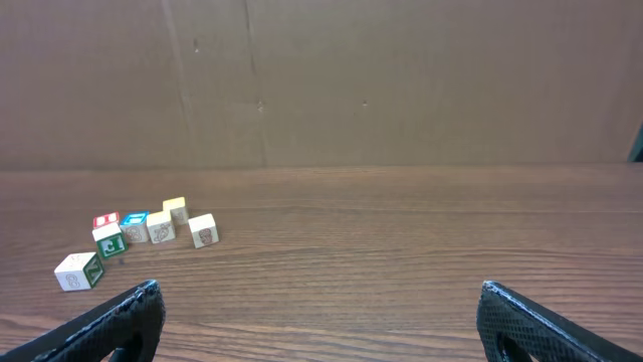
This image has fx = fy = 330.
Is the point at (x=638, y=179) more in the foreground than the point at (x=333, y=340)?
no
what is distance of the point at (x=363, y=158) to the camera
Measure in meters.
0.627
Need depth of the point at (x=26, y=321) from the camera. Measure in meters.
0.331
